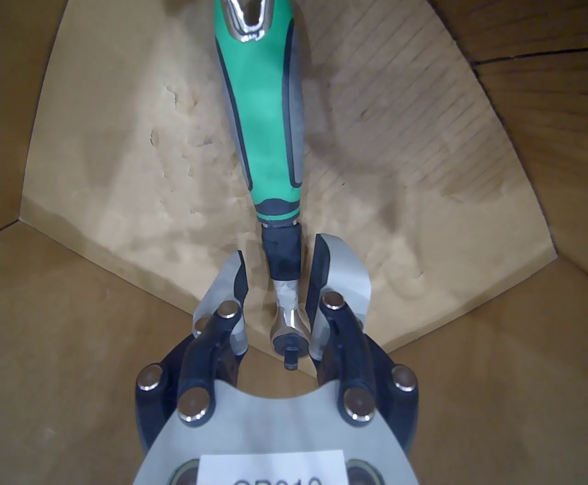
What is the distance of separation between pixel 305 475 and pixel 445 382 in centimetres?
15.7

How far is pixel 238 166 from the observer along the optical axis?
0.114 metres

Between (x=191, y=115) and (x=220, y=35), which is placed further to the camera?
(x=191, y=115)

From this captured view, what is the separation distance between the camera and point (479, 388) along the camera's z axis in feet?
0.440

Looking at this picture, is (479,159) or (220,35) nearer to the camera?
(220,35)

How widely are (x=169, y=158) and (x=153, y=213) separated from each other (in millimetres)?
36

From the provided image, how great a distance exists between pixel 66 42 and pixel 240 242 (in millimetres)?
124

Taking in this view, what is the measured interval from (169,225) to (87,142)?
0.057 metres

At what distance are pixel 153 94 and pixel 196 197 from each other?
2.01 inches

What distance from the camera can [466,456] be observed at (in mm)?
118

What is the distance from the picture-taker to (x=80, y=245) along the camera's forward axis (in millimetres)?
140

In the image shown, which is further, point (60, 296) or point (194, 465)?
point (60, 296)

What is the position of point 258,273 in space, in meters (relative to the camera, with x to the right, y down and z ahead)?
(-0.020, 0.023, 0.152)

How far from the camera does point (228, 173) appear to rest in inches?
4.56

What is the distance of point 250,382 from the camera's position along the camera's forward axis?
17.2 centimetres

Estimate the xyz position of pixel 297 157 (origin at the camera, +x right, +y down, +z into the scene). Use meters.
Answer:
(0.004, -0.032, 0.087)

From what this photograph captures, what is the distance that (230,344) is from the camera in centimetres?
7.8

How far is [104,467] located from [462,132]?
22.9 cm

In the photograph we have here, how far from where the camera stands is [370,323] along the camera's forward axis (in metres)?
0.175

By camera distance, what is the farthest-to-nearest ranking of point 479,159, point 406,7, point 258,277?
point 258,277 > point 479,159 > point 406,7

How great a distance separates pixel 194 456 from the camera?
0.157ft

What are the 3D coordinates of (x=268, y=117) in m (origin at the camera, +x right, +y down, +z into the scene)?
(-0.007, -0.042, 0.075)

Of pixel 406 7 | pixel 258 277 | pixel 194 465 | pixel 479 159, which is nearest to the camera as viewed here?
pixel 194 465
